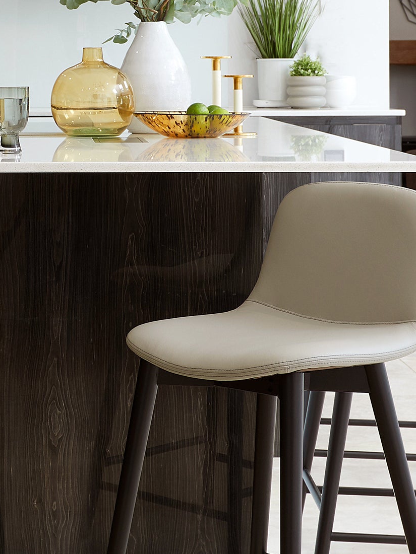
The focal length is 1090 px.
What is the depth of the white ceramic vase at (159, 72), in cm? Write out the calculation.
Opposite edges: (141, 22), (173, 111)
True size ~ 25.5 cm
Size in pixels = sqrt((173 - 141)**2 + (111 - 22)**2) = 95 px
Distance = focal length * true size / size in pixels = 1090 * 25.5 / 95 = 292.6 cm
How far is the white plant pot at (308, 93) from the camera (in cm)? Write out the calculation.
Opposite edges: (286, 91), (326, 91)
True size ~ 19.4 cm
Size in pixels = 326 - 286 = 40 px
Distance = focal length * true size / size in pixels = 1090 * 19.4 / 40 = 528.6 cm
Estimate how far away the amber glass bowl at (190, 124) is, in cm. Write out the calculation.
Opposite edges: (136, 115), (246, 117)
True size ~ 27.3 cm
Size in pixels = sqrt((246 - 136)**2 + (117 - 115)**2) = 110 px
Distance = focal length * true size / size in pixels = 1090 * 27.3 / 110 = 270.5 cm
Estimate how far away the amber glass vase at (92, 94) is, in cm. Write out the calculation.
Opposite edges: (96, 47), (97, 140)
True size ~ 23.3 cm
Size in pixels = sqrt((97 - 96)**2 + (140 - 47)**2) = 93 px
Distance = focal length * true size / size in pixels = 1090 * 23.3 / 93 = 273.1 cm
